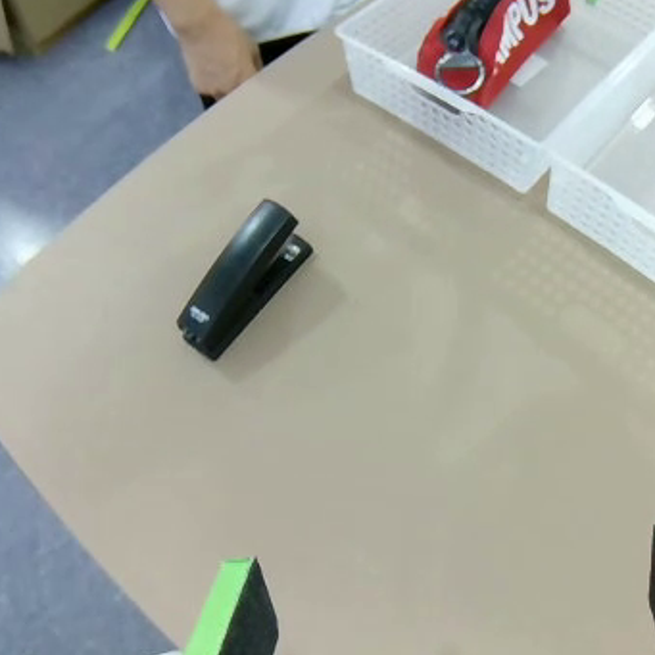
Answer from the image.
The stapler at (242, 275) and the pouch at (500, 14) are 31.5 centimeters apart.
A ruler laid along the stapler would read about 11.9 centimeters.
